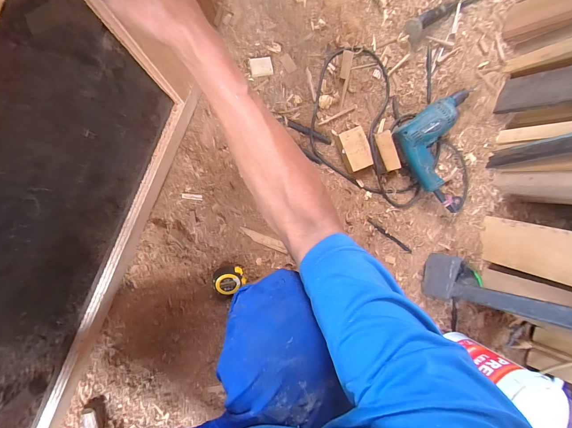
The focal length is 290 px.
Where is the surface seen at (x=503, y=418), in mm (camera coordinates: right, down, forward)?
(134, 125, 178)

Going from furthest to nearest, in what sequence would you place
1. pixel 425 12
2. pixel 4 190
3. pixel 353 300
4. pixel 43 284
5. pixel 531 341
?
pixel 531 341 > pixel 425 12 > pixel 43 284 > pixel 4 190 > pixel 353 300

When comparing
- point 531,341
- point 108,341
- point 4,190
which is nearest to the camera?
point 4,190

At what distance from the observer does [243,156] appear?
31.4 centimetres

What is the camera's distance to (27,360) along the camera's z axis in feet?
1.992

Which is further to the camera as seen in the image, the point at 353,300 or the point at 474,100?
the point at 474,100

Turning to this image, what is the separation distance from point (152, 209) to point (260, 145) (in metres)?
0.429

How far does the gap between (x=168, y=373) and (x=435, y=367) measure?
2.088 ft

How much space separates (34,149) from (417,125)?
26.64 inches

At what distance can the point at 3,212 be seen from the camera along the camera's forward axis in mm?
296

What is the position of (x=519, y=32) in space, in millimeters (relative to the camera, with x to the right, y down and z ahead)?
(559, -436, 695)

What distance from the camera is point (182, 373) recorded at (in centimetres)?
65.5

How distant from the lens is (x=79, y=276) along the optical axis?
47.9cm

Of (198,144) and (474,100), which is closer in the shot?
(198,144)

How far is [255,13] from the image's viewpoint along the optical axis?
658mm

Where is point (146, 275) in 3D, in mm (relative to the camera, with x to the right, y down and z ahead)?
(-303, 135, 628)

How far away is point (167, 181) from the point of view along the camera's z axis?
2.094 feet

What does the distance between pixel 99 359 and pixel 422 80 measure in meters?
0.977

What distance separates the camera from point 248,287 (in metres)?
0.305

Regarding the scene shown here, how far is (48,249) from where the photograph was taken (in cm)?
38.1

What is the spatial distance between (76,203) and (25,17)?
516mm

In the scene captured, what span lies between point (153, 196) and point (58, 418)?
500 millimetres
